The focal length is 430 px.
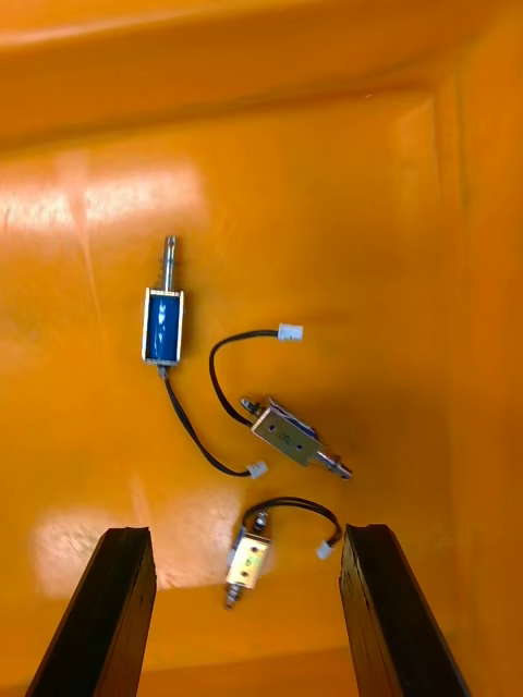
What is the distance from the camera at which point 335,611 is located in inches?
8.74

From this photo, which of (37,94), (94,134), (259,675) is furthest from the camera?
(259,675)

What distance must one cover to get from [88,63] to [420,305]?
6.03 inches

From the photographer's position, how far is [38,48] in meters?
0.115

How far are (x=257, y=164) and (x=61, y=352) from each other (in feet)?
0.390

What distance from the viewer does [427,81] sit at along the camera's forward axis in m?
0.167

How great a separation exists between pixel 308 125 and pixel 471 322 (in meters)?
0.108

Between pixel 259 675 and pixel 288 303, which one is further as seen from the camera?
pixel 259 675

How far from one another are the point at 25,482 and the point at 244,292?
0.463 feet

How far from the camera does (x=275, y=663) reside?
22.6cm

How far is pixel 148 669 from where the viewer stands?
0.230 meters

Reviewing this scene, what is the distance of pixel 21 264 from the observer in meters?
0.184

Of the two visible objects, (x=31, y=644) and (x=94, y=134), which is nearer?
(x=94, y=134)

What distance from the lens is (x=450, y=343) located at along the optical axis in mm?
191

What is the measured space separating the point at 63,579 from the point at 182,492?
0.081m

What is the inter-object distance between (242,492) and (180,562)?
5.1cm

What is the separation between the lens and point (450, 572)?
0.712 feet

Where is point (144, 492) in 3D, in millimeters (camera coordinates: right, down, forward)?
(-52, 75, 207)

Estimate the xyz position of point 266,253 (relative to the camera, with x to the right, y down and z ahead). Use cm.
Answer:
(0.7, -3.6, 18.3)

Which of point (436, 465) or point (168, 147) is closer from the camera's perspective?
point (168, 147)

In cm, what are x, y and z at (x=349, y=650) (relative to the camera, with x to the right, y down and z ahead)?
(5.2, 16.6, 22.5)

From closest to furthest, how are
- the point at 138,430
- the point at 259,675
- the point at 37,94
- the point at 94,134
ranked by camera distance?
the point at 37,94 → the point at 94,134 → the point at 138,430 → the point at 259,675

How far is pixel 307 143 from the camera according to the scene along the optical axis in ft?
0.572
